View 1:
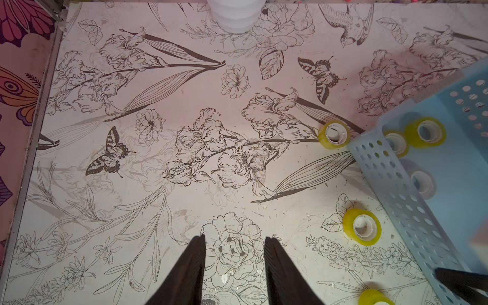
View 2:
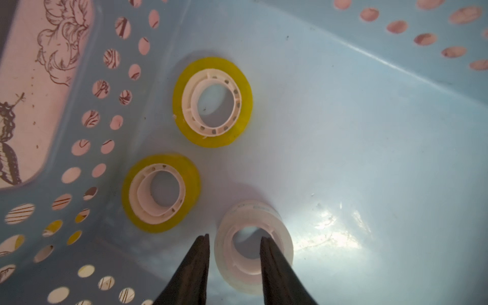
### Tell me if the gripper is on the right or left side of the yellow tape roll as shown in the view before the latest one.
left

